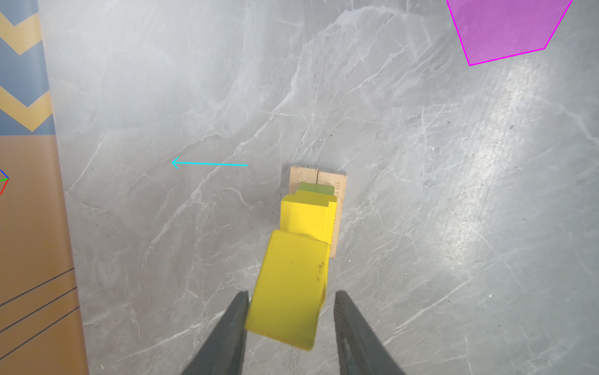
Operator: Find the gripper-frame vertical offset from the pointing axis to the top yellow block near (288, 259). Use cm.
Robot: 1.9 up
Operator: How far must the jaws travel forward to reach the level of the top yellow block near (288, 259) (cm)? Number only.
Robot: 0.8
